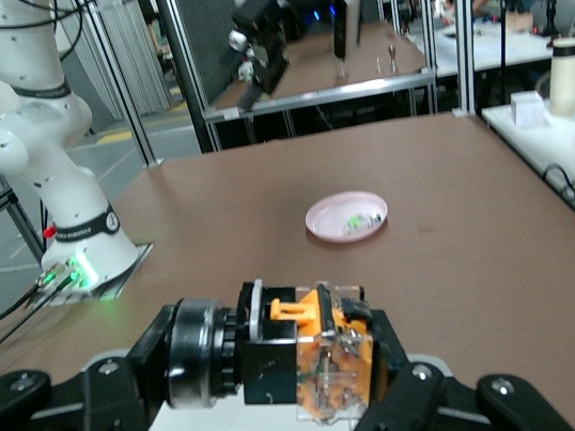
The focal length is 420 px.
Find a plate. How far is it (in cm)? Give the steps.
Pixel: (343, 217)
Edges: (306, 217), (386, 217)
Span in the image = 386 - 306 = 80 px
True span ≈ 18.0 cm
Depth = focal length * true span / span in the image = 420 * 18.0 / 80 = 94.5 cm
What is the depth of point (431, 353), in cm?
57.8
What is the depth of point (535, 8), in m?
2.336
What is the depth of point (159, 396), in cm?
13.0
